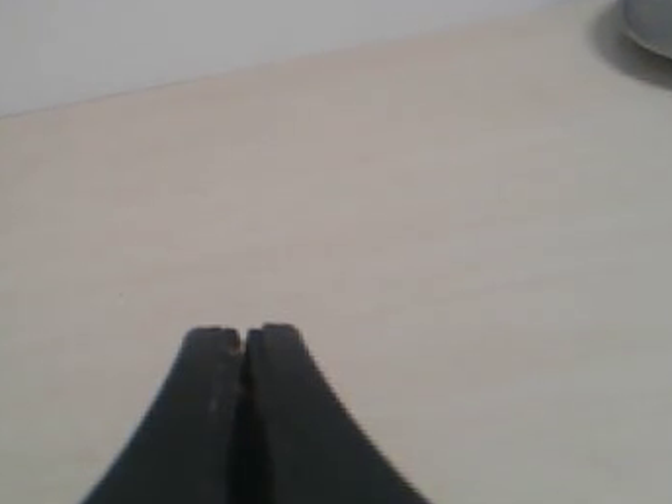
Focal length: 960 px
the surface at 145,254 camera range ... 51cm
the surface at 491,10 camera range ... 70cm
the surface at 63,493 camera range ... 38cm
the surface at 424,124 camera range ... 59cm
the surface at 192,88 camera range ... 67cm
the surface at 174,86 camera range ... 68cm
